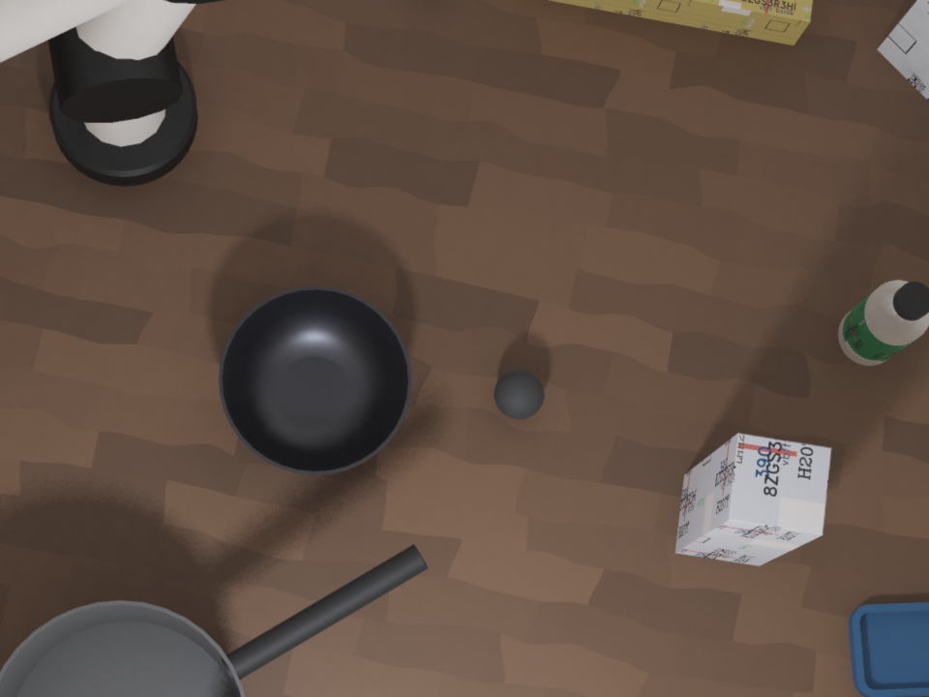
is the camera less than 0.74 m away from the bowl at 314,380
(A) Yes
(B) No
(B) No

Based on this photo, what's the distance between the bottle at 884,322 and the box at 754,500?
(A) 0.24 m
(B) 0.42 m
(A) 0.24 m

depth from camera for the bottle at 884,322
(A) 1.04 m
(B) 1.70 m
(B) 1.70 m

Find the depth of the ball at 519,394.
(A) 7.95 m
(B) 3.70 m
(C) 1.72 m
(C) 1.72 m

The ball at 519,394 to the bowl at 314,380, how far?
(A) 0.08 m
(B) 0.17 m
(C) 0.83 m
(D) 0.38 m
(B) 0.17 m

